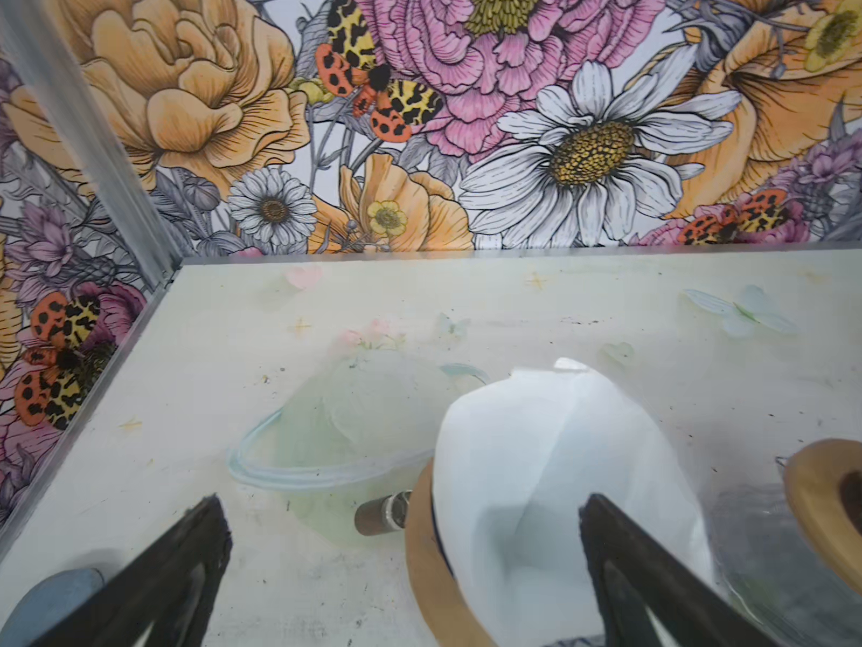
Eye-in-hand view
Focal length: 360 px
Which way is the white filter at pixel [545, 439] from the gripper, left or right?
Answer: From what I can see, right.
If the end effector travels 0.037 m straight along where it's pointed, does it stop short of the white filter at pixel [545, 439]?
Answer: Yes
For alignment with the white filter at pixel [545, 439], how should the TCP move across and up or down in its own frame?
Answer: Shift 0.071 m to the right and 0.046 m down.
